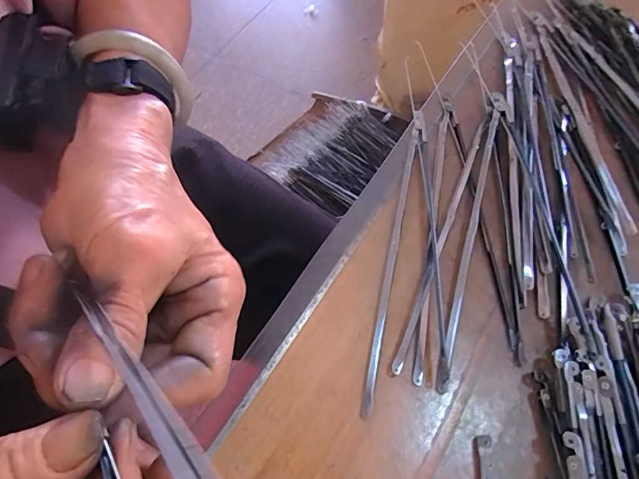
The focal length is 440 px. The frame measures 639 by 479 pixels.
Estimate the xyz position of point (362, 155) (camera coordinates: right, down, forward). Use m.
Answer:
(0.090, -0.176, 0.916)

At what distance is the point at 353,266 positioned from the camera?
24.8cm

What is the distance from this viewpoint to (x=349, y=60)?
1.197 meters

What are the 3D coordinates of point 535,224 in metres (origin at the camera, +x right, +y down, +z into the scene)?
(0.122, -0.009, 0.248)

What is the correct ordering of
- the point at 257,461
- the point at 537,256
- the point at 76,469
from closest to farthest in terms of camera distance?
the point at 76,469
the point at 257,461
the point at 537,256

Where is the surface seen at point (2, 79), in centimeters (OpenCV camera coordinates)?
(-14.9, -7.6, 20.6)

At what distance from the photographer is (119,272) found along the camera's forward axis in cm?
15.2

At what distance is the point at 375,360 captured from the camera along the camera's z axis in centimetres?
22.1

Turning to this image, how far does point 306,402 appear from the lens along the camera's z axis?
0.211m

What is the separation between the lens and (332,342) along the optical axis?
22.9cm

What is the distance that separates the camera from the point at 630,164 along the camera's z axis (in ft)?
0.891

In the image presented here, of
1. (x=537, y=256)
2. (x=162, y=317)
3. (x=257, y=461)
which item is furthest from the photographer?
(x=537, y=256)

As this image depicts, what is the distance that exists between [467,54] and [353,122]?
63.3 centimetres

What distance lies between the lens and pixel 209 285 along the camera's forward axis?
6.89 inches

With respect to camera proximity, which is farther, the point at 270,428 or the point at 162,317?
the point at 270,428

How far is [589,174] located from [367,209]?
0.134 metres

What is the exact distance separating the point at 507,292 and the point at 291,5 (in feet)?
4.538

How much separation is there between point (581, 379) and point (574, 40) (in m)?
0.248

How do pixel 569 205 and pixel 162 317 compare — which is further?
pixel 569 205

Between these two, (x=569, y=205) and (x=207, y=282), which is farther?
(x=569, y=205)

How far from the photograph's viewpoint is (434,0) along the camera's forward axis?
697mm

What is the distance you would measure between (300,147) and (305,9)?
2.219 ft

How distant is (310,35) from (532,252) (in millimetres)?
1198
